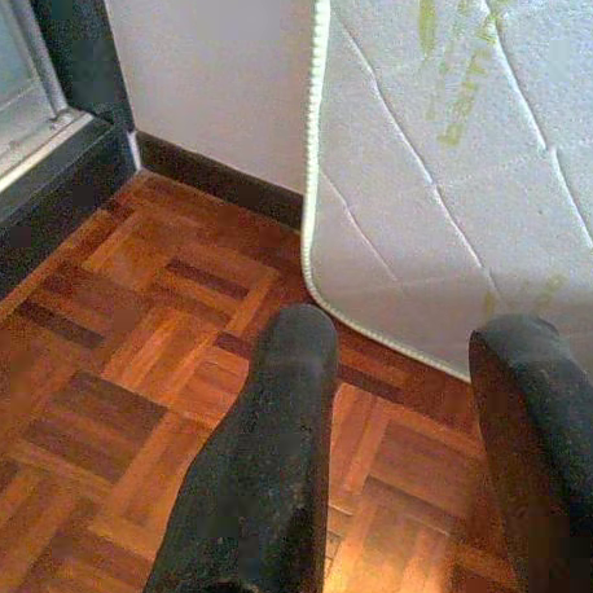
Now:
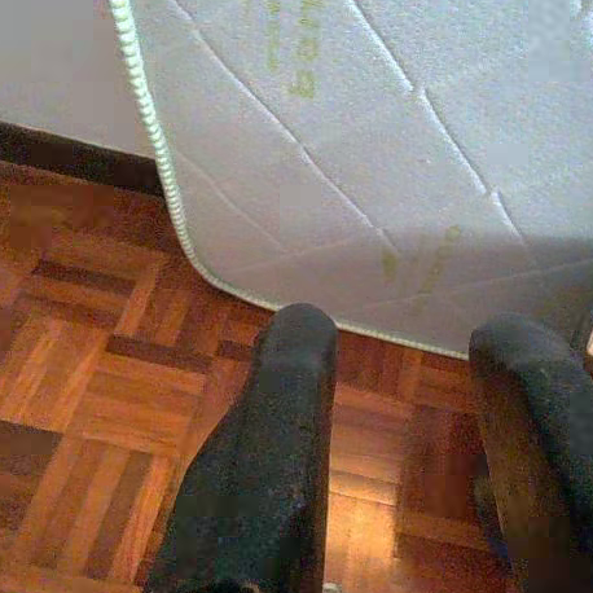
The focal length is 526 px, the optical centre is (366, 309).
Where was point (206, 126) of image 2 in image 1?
[358, 158]
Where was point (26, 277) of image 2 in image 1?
[159, 270]
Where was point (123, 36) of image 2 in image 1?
[313, 79]
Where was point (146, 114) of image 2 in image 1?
[310, 143]
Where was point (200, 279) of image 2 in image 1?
[306, 296]
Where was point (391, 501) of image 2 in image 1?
[452, 533]
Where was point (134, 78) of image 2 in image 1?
[310, 112]
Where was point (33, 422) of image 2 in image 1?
[144, 393]
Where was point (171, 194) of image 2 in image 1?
[308, 214]
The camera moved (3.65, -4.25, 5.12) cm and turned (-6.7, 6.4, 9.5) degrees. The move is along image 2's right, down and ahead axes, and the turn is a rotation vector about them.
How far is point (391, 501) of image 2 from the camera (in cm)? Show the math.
In image 1: (452, 533)
Lens distortion: small
With the camera's turn undone = (452, 533) rotated by (6.7, -6.4, -9.5) degrees = (419, 450)
Disparity in y = 450 - 501 = -51 px
Pixels from centre = 450 - 309 = 141 px
Depth = (focal length × move down - pixels from centre × move ahead) / disparity = (526 × (-4.25) - 141 × 5.12) / (-51) = (-2235.5 - 721.92) / (-51) = -2957.42 / (-51) = 58.0 cm
